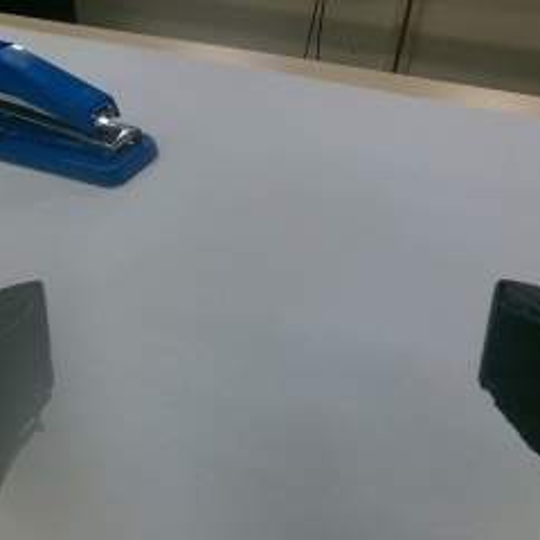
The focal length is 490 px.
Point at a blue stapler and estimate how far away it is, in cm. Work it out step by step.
Position in the image: (34, 120)
Opposite edges: (31, 167), (58, 67)
Span in the image = √((58 - 31)² + (167 - 67)²) = 104 px
True span ≈ 5.8 cm
Distance = focal length × true span / span in the image = 490 × 5.8 / 104 = 27.3 cm
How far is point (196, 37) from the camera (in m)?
1.515
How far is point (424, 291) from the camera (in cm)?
20.7
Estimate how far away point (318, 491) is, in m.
0.146
